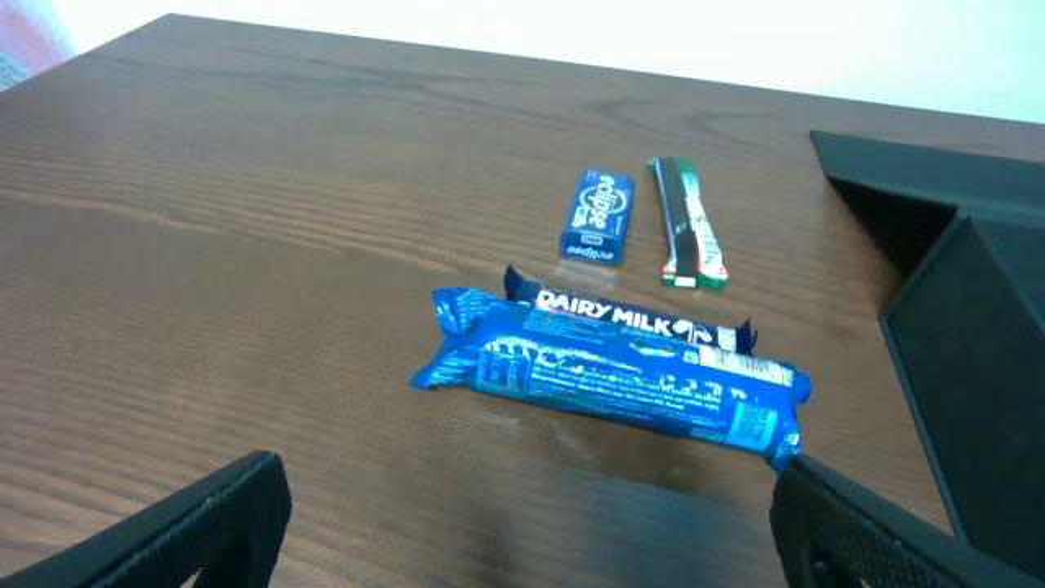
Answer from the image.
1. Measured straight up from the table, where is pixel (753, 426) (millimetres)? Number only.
27
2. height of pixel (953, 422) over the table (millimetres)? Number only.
26
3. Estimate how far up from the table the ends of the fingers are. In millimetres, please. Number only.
138
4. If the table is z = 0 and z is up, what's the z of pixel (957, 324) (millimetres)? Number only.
52
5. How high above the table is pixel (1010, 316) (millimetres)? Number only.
77
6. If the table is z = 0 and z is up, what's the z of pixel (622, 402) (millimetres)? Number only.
24
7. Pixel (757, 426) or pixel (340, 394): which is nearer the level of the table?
pixel (340, 394)
